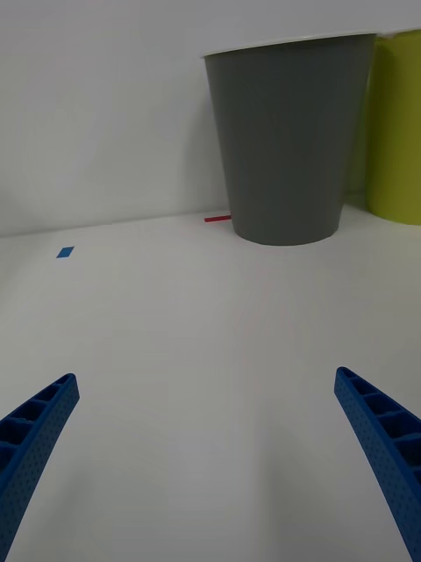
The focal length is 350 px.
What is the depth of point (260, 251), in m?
0.454
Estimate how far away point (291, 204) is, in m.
0.426
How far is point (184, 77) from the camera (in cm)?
50.3
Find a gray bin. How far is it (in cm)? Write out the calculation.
Location: (287, 133)
Endpoints: (289, 43), (317, 239)
Size in the image = √((317 − 289)² + (239 − 43)²) = 198 px
Actual size ≈ 22.8 cm
Depth = focal length × actual size / size in the image = 350 × 22.8 / 198 = 40.3 cm
